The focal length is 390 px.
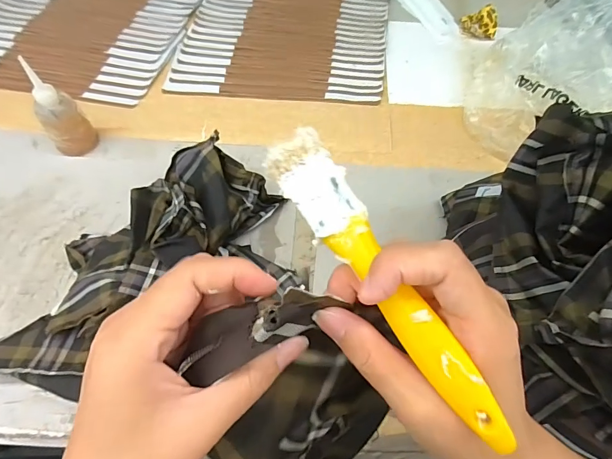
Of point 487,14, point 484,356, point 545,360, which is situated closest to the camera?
point 484,356

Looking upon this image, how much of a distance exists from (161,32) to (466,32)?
664mm

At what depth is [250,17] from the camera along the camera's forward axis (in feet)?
2.87

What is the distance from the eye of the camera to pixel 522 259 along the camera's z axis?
1.174 feet

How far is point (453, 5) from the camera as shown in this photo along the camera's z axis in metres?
0.90

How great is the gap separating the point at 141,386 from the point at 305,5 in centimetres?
93.5

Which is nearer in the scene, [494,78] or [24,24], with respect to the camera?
[494,78]

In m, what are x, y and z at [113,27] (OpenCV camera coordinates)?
(-0.434, -0.458, 0.902)

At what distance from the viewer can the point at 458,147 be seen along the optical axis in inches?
26.90

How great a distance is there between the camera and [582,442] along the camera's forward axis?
1.232ft

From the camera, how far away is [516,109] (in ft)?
2.15

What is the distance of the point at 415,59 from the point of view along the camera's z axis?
0.82m

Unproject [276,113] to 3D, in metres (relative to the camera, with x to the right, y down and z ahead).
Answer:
(-0.055, -0.219, 0.738)

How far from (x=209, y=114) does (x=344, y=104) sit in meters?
0.25

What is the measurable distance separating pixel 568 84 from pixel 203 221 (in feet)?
2.00

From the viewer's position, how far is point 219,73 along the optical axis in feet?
2.57

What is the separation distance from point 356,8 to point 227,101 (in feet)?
1.32

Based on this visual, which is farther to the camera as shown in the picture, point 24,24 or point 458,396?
point 24,24

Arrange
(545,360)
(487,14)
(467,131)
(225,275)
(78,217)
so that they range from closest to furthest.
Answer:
(225,275) → (545,360) → (78,217) → (467,131) → (487,14)

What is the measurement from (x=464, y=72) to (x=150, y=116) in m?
0.63

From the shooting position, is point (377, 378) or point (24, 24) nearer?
point (377, 378)

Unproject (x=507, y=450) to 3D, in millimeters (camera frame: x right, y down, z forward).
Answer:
(79, 86, 153)

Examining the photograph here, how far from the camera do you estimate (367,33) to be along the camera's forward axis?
33.14 inches
